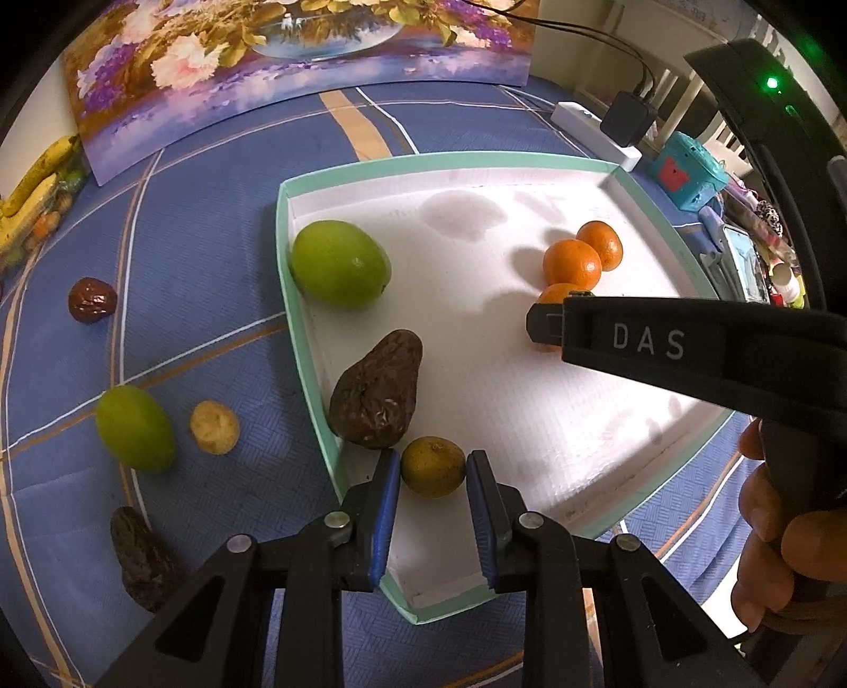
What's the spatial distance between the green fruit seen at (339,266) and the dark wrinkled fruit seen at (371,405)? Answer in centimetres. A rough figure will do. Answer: 6 cm.
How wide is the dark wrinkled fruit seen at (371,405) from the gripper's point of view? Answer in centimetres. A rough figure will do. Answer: 3 cm.
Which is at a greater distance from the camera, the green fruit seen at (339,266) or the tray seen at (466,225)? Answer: The tray.
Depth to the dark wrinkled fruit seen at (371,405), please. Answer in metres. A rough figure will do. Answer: 0.11 m.
